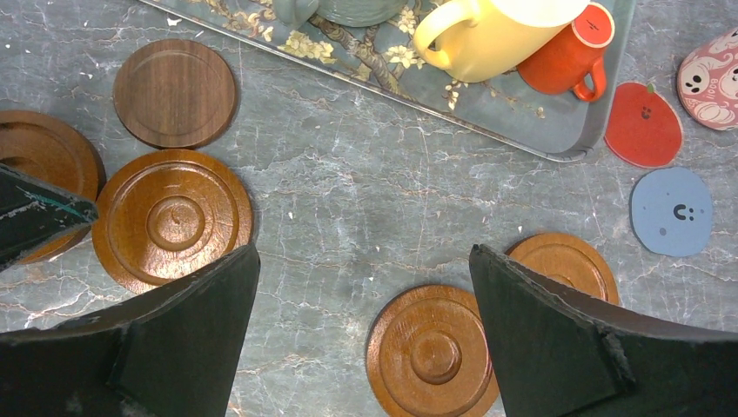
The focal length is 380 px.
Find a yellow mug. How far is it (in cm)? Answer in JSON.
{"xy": [487, 32], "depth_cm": 24.0}
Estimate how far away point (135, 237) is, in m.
0.267
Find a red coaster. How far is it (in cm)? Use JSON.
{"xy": [644, 126], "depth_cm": 34.8}
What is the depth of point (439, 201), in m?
0.311
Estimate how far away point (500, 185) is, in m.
0.320
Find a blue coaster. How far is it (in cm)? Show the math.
Pixel: (669, 199)
Endpoints: (671, 168), (671, 255)
Size in the image = 255 - 168 = 87 px
Actual size ≈ 8.1 cm
Distance from the camera = focal length · actual size / size in the image = 380 · 8.1 / 87 = 35.4 cm
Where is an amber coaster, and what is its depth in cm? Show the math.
Pixel: (175, 221)
Endpoints: (95, 249), (238, 178)
Size in the image = √((238 - 95)² + (249 - 178)²) = 160 px
Actual size ≈ 10.9 cm
Distance from the camera = focal length · actual size / size in the image = 380 · 10.9 / 160 = 25.9 cm
